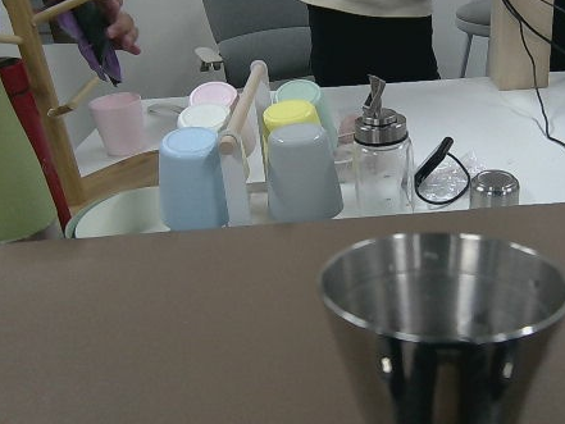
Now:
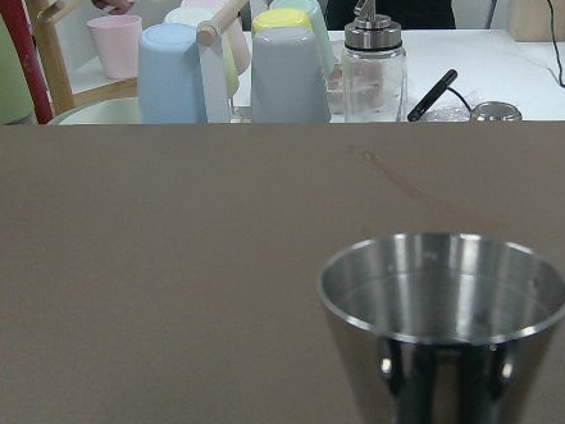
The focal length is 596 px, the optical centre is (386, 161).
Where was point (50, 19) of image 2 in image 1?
[60, 116]
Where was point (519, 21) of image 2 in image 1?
[502, 70]
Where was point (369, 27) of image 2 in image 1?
[377, 124]
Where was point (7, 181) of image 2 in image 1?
[53, 307]
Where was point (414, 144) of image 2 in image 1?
hidden
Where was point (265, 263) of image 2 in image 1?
[315, 386]
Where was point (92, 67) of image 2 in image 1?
[93, 143]
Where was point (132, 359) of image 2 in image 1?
out of view
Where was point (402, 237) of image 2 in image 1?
moved
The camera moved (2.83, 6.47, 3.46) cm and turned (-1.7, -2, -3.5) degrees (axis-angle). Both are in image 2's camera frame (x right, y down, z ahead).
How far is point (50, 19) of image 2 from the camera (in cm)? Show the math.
Match in image 1: (60, 116)
Lens distortion: small
Without the rotation = (60, 116) rotated by (1.7, 2, 3.5) degrees = (89, 80)
Parallax in y = 80 - 19 = 61 px
Pixels from centre = 80 - 161 = -81 px
Depth = (focal length * move down - pixels from centre * move ahead) / parallax = (596 * 6.47 - (-81) * 3.46) / 61 = (3856.12 - (-280.26)) / 61 = 4136.38 / 61 = 67.8 cm
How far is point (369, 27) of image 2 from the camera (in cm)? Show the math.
Match in image 1: (377, 124)
Lens distortion: small
Without the rotation = (377, 124) rotated by (1.7, 2, 3.5) degrees = (401, 106)
Parallax in y = 106 - 27 = 79 px
Pixels from centre = 106 - 161 = -55 px
Depth = (focal length * move down - pixels from centre * move ahead) / parallax = (596 * 6.47 - (-55) * 3.46) / 79 = (3856.12 - (-190.3)) / 79 = 4046.42 / 79 = 51.2 cm
